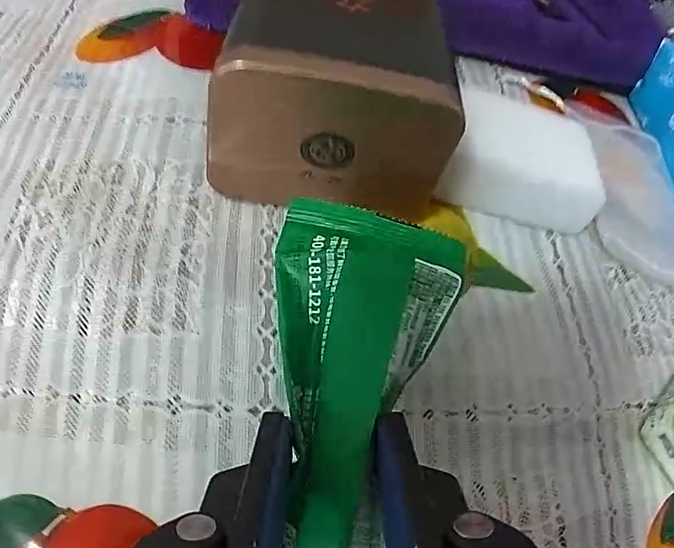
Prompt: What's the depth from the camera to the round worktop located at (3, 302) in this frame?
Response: Approx. 14.9 cm.

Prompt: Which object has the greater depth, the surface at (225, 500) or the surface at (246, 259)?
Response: The surface at (246, 259).

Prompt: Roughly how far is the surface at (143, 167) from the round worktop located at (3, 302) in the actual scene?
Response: Approx. 7.5 cm.

